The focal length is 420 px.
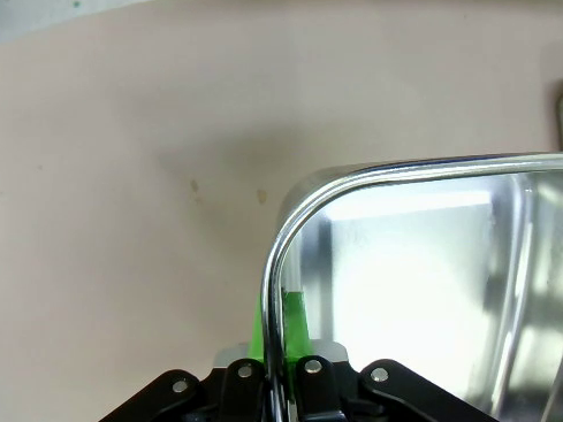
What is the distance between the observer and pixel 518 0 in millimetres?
356

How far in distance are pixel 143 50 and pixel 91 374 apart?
316mm

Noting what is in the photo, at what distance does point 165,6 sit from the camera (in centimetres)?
32.6

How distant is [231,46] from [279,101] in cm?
6.3

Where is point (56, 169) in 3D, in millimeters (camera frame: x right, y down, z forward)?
(-202, -36, 338)

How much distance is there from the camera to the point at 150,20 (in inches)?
12.84

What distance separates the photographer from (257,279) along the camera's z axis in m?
0.37

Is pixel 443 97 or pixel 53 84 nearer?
pixel 53 84

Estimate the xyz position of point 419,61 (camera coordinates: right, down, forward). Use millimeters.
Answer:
(129, -138, 356)

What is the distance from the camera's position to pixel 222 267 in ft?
1.20

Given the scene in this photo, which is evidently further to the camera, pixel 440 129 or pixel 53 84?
pixel 440 129

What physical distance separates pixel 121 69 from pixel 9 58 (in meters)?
0.12

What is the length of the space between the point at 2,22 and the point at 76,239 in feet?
4.18

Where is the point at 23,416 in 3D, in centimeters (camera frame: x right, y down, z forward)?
(-29.1, 23.8, 37.1)

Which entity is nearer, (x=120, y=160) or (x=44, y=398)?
(x=120, y=160)

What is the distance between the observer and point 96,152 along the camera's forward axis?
1.114 ft

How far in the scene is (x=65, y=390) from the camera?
37.0 cm

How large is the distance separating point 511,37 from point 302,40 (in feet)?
0.73

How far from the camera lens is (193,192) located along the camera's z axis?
0.35m

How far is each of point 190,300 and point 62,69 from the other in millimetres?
241

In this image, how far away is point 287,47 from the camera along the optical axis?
34.3 centimetres
